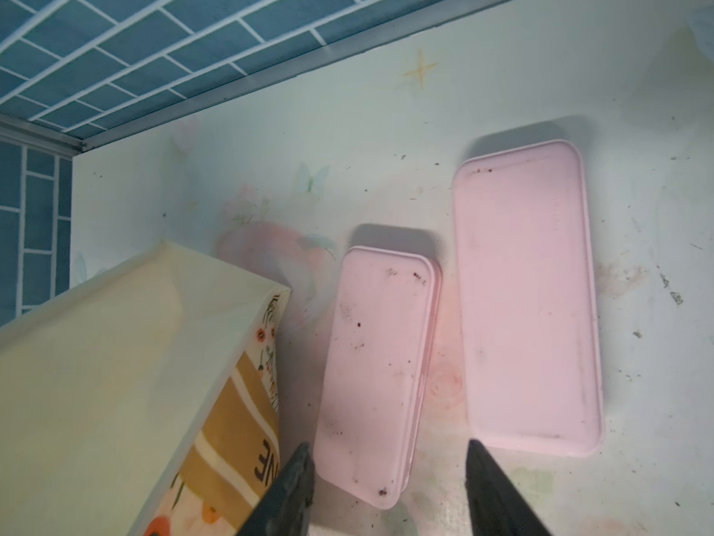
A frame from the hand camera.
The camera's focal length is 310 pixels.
Which one's further back, the narrow pink pencil case located at (380,365) or the wider pink case located at (527,299)? Use a full sentence. In this photo, of the narrow pink pencil case located at (380,365) and the wider pink case located at (527,299), the more distant one is the narrow pink pencil case.
Is the camera more than 3 centimeters away from pixel (517,515)? Reply YES or NO. YES
Tell me how far into the scene pixel (518,404) sits, measured from the camera. Use a full sentence. The estimated depth of pixel (518,404) from the camera is 20.5 centimeters.
How far are pixel (518,404) and pixel (199,141) from each other? Use a full sentence. The direct distance between pixel (518,404) and pixel (199,141) works out to 47.3 centimeters.
Taking pixel (347,81) as the reference, how far behind it is pixel (46,79) in depth? Use a full sentence. From the viewpoint, pixel (46,79) is farther than pixel (347,81) by approximately 11.3 centimeters.
